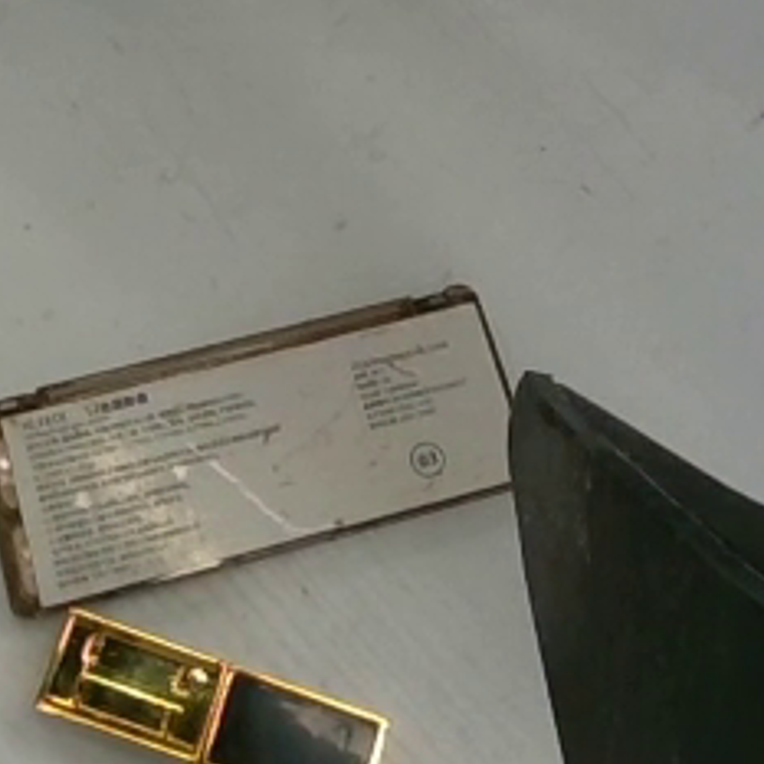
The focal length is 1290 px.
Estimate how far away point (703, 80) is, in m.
0.363
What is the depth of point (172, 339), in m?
0.323
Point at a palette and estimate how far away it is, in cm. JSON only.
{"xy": [247, 444], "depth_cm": 30.4}
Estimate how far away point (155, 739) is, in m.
0.272
